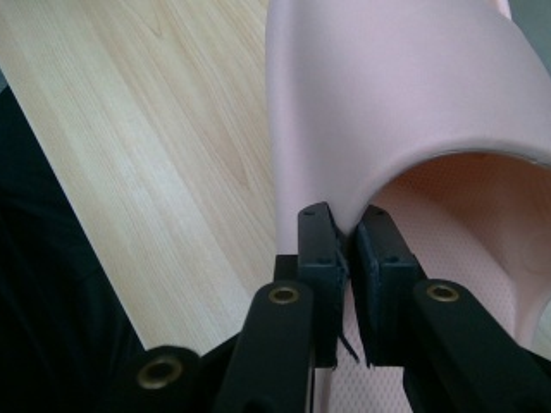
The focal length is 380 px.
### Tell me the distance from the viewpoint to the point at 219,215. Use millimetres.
274 millimetres

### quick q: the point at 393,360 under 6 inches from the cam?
yes

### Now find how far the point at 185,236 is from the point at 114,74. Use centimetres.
14.3 centimetres

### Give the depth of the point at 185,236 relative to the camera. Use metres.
0.276 metres

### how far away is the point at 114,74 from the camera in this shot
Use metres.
0.306 metres

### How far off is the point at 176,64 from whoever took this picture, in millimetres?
299 millimetres

